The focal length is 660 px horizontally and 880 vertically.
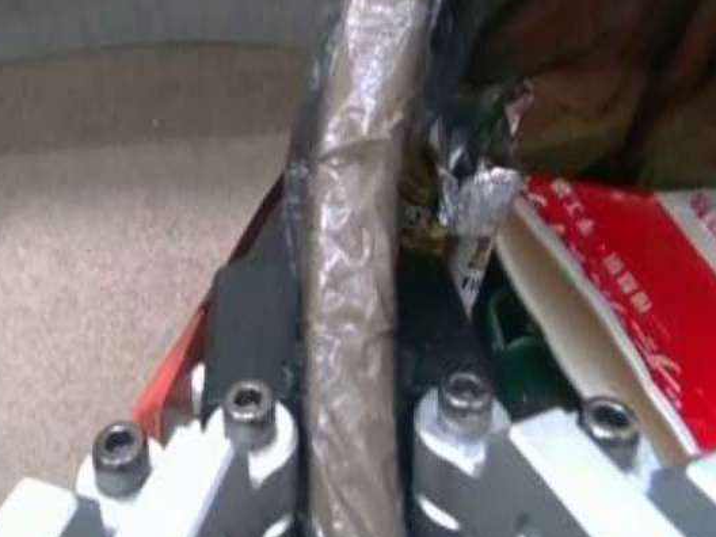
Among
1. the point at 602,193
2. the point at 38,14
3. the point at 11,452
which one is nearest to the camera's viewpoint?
the point at 602,193

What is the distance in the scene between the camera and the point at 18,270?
498 millimetres

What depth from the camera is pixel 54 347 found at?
1.539 feet

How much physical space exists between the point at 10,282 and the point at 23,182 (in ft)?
0.252

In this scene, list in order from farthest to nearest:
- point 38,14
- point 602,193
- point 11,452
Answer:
1. point 38,14
2. point 11,452
3. point 602,193

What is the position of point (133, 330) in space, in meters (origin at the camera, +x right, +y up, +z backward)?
(-0.167, -0.034, -0.477)

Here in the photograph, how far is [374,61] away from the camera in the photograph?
11.3cm

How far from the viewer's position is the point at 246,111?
560 millimetres

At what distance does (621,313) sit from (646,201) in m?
0.040

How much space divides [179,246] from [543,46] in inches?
13.80

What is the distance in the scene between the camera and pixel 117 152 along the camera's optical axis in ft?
1.785

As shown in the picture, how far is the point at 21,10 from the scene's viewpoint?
1.783 feet

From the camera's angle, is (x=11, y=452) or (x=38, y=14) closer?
(x=11, y=452)

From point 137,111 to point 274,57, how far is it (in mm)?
127

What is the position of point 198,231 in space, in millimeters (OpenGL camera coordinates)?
(-126, 22, -512)

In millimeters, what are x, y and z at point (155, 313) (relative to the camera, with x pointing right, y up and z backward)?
(-152, -26, -482)

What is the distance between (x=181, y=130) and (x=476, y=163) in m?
0.402

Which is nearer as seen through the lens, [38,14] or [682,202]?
[682,202]

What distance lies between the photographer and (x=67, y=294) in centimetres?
48.8

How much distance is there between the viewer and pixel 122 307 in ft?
1.589

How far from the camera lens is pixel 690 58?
238 mm

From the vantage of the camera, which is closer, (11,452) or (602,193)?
(602,193)
